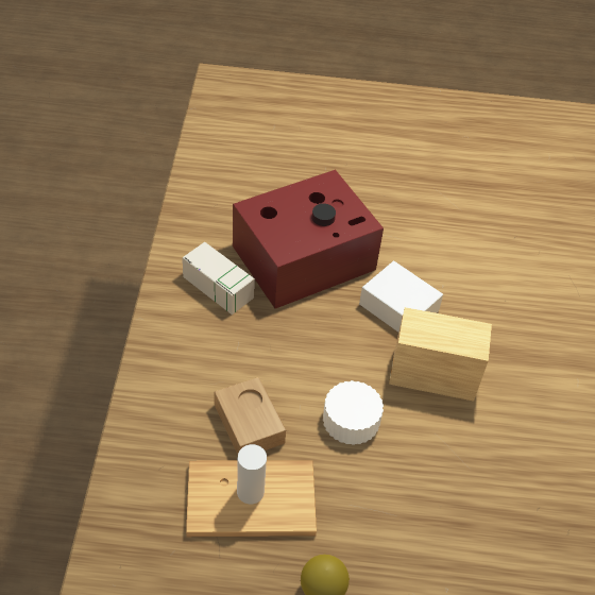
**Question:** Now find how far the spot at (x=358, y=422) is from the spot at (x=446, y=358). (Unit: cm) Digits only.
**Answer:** 10.9

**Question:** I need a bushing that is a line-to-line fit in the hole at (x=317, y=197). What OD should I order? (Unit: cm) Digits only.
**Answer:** 1.9

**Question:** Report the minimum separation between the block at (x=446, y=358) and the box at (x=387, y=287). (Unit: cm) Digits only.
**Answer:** 1.6

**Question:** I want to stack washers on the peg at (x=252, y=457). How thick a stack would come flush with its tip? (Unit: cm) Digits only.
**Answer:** 6.3

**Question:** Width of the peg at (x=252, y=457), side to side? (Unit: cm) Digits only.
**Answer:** 2.6

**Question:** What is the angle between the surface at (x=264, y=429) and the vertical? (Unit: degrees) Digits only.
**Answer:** 90

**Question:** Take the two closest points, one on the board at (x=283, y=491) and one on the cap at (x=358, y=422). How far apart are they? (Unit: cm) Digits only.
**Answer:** 3.8

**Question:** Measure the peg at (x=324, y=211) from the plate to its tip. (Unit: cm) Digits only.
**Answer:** 1.0

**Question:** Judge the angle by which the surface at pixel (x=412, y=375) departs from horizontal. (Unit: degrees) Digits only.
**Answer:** 90

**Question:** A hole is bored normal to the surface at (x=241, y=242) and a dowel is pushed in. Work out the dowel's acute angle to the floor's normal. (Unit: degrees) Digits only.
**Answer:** 90

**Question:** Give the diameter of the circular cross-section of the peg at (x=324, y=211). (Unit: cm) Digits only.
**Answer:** 2.6

